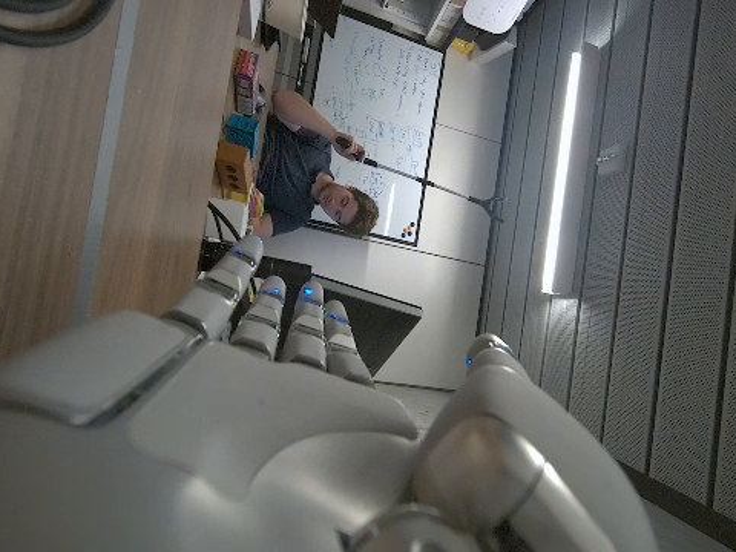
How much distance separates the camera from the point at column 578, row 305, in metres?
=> 1.744
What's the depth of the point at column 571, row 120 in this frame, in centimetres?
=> 180.0
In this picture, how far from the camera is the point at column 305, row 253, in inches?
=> 88.6
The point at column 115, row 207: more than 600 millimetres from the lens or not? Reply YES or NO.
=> NO
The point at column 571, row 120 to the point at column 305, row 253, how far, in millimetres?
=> 1671
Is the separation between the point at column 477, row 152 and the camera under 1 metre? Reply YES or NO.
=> NO
